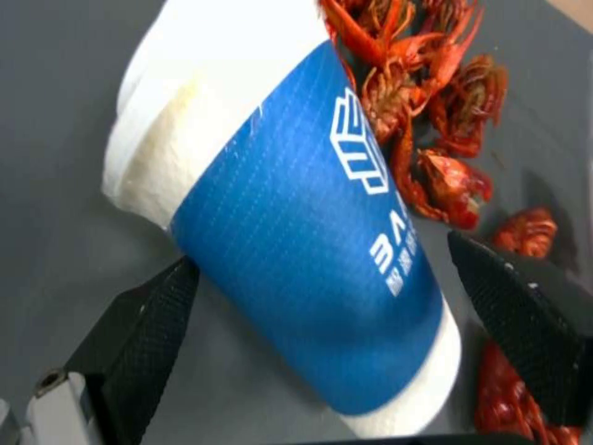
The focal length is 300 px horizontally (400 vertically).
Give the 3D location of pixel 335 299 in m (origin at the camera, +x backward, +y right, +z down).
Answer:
(-0.094, 0.012, 0.017)

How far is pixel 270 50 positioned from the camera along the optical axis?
83mm

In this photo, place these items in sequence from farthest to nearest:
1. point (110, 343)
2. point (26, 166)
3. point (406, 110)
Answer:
1. point (406, 110)
2. point (26, 166)
3. point (110, 343)

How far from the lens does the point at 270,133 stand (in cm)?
8.3

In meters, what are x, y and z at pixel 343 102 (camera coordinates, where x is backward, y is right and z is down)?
(-0.095, 0.015, -0.030)

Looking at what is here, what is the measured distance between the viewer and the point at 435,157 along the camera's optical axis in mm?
179

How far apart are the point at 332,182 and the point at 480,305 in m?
0.063

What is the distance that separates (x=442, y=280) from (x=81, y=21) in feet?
0.756

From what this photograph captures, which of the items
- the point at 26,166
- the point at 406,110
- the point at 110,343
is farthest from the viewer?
the point at 406,110

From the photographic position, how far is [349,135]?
95 millimetres

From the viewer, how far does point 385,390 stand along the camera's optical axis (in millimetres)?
107

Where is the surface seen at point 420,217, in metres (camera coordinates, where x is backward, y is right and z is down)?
(-0.193, 0.081, -0.005)

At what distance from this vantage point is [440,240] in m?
0.194

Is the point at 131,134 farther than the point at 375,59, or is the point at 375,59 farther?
the point at 375,59

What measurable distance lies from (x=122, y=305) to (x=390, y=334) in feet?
0.279

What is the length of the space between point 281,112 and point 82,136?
4.33 inches

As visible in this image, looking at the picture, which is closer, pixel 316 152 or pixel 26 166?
pixel 316 152

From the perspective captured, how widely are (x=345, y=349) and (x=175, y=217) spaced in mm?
64

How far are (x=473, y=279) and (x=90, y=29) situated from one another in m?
0.197

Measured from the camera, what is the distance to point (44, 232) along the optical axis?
12.4 centimetres

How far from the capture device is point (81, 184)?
13.3 centimetres

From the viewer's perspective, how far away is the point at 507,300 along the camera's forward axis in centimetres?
8.8

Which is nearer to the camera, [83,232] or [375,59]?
[83,232]
